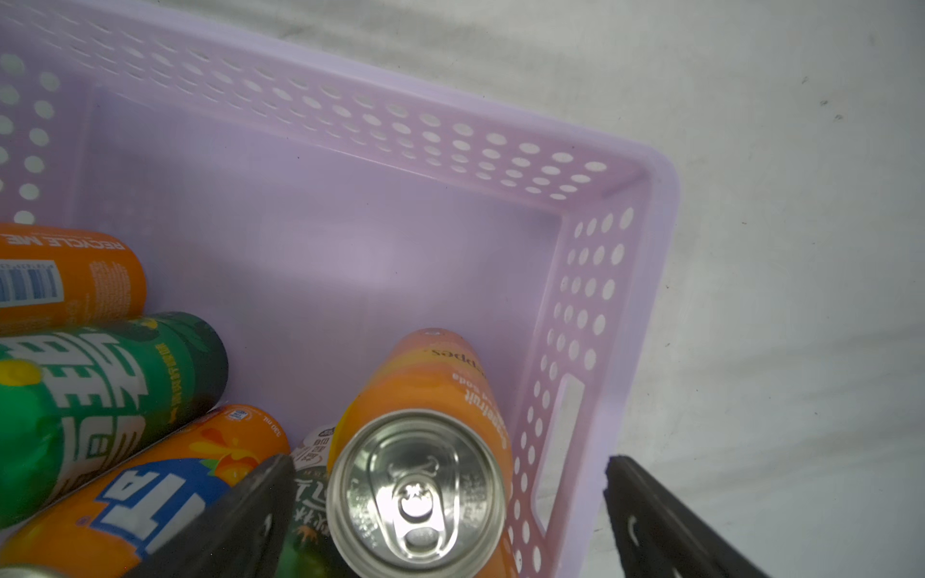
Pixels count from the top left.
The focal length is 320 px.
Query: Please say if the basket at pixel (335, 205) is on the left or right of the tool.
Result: left
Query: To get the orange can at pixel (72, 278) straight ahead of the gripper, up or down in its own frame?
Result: up
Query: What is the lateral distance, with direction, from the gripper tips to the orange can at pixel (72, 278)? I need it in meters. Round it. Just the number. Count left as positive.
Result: 0.19
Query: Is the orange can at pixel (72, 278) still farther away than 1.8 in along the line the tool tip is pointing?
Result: Yes
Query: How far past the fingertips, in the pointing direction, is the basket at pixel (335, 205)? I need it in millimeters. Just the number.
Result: 139
